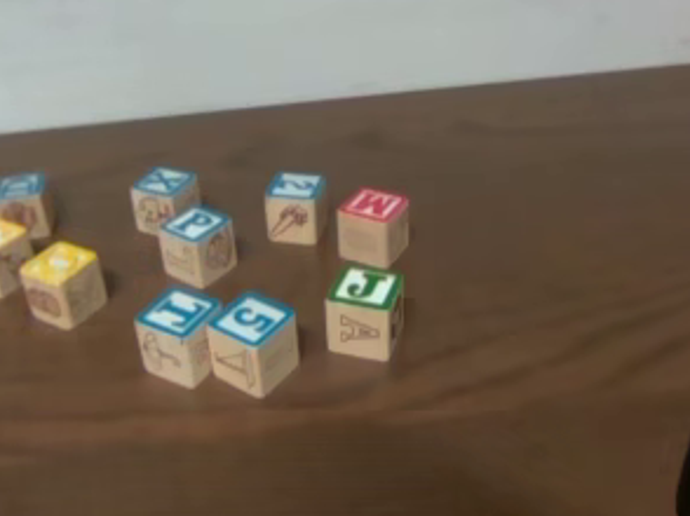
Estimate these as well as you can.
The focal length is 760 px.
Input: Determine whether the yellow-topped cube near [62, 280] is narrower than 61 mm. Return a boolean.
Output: True
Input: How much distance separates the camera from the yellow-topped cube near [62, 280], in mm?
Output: 377 mm
